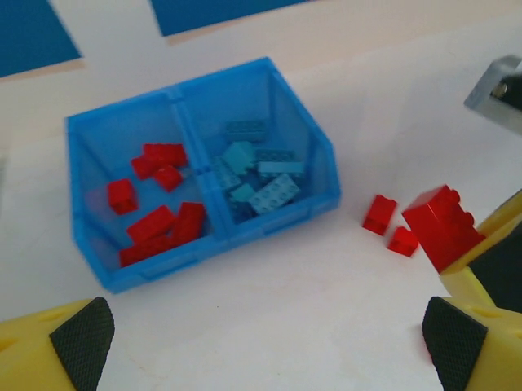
Would moving the gripper 0.26 metres in its pointing direction leave it still before the studded bright red plastic brick at pixel x=122, y=197? Answer yes or no.
Yes.

How big is the gap between the gripper tips and the square red plastic brick at pixel x=158, y=221, in metres?
0.373 metres.

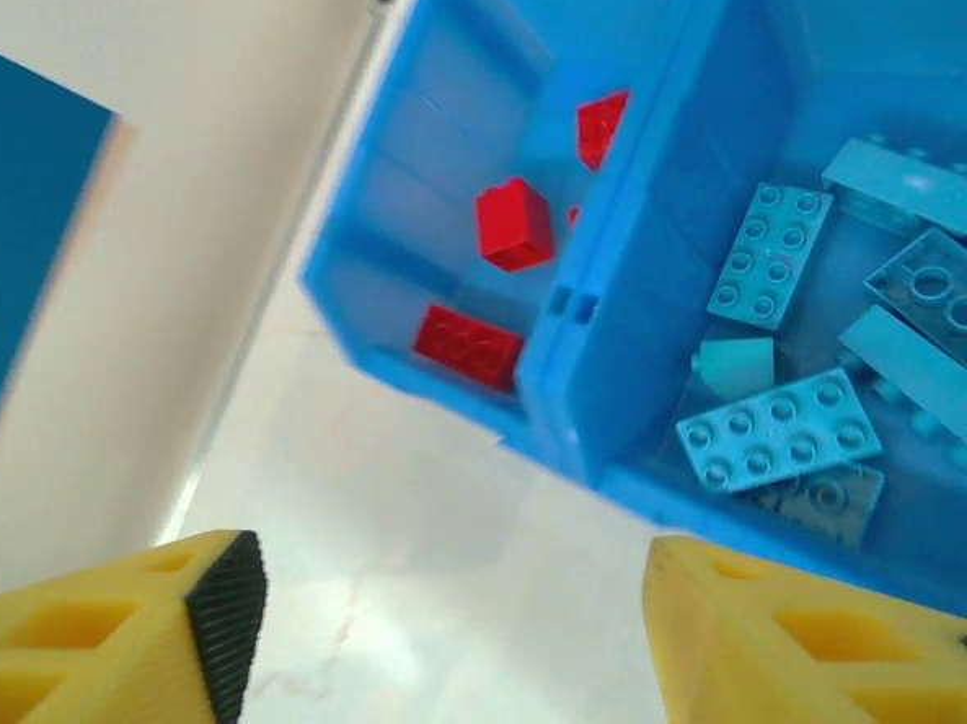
Would moving the gripper 0.57 metres in its pointing direction leave it still before the long red plastic brick at pixel x=480, y=349? Answer yes or no.
No.

How big is the gap between the gripper tips and the light blue lego at pixel x=896, y=193, in metres?
0.246 metres.

